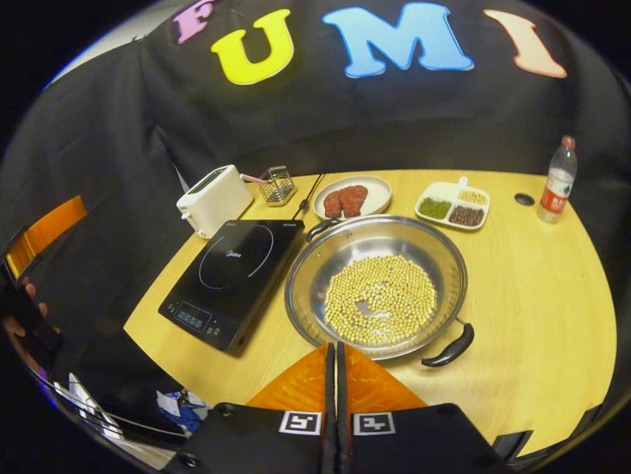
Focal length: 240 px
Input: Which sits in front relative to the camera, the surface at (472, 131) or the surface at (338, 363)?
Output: surface at (338, 363)
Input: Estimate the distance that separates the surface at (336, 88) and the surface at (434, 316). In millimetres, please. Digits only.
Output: 690
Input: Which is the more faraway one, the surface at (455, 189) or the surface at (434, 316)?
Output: surface at (455, 189)
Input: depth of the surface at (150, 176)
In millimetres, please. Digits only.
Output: 896
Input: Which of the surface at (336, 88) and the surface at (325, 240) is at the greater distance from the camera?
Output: surface at (336, 88)
